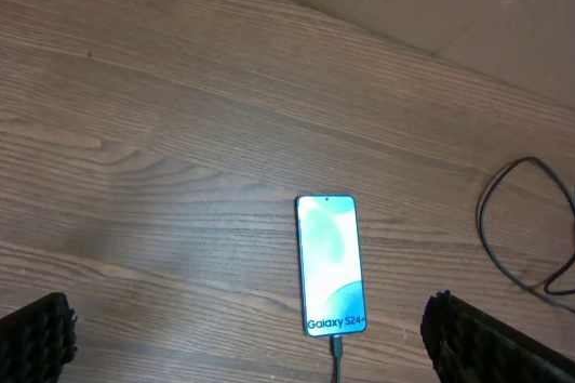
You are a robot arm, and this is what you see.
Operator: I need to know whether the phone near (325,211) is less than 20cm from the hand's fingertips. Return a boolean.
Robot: False
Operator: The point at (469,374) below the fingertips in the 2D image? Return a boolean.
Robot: True
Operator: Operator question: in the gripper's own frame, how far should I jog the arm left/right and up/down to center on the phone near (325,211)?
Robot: Right by 9.9cm, then down by 13.2cm
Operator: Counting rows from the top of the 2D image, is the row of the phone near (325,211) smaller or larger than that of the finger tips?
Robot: Smaller
